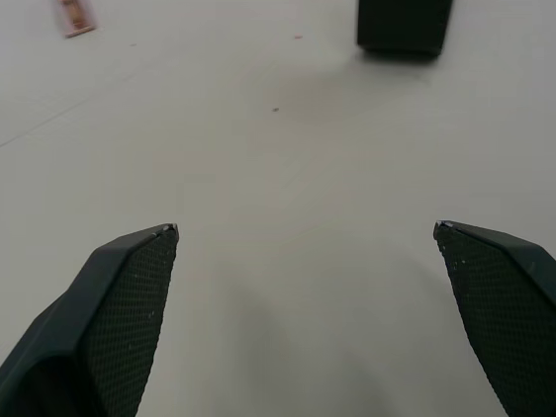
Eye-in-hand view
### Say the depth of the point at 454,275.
0.095m

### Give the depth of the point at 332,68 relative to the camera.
0.255m

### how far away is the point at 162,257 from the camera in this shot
0.093m

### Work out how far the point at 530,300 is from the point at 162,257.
0.075m

